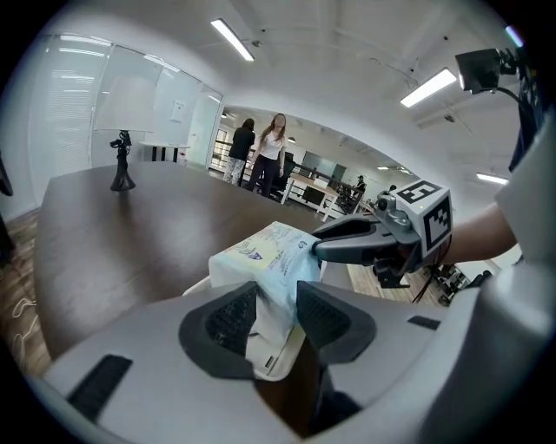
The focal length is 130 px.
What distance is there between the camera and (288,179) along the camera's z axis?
2456 mm

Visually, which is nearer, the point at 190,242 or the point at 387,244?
the point at 387,244

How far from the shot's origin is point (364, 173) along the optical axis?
437.0cm

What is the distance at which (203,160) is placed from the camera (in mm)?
3574

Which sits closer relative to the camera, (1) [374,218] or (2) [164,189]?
(1) [374,218]

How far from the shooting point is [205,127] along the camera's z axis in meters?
3.02

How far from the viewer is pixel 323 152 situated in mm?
4490

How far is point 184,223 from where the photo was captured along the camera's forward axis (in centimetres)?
29.1

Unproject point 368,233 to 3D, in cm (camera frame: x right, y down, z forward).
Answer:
(11.1, 1.8, 14.1)

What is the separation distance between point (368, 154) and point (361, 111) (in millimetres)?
2211

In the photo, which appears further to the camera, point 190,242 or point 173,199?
point 173,199

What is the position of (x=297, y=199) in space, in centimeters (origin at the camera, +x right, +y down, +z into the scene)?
(53.7, -52.9, 354.5)

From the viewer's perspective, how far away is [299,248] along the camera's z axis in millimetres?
154

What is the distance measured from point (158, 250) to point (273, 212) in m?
0.42

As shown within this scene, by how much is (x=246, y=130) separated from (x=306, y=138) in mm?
3228

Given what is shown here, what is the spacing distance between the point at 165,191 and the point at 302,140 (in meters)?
5.22

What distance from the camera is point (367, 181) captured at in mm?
4504

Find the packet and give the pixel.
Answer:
(268,253)
